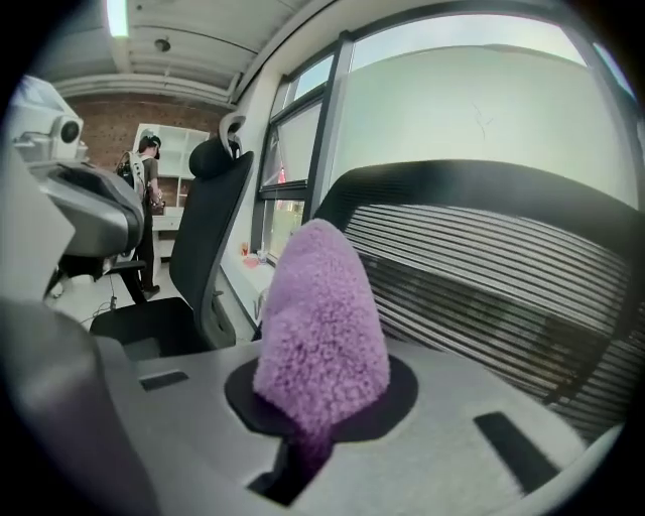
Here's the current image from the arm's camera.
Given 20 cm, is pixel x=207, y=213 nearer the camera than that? no
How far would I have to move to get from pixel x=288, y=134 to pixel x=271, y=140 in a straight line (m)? Estimated: 0.229 m.
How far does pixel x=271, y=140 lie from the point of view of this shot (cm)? Roughly 139.1 cm.
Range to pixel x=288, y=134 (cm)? It's roughly 130.5 cm from the lens.
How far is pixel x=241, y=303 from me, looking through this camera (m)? 1.244 m.
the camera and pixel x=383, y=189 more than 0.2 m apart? no
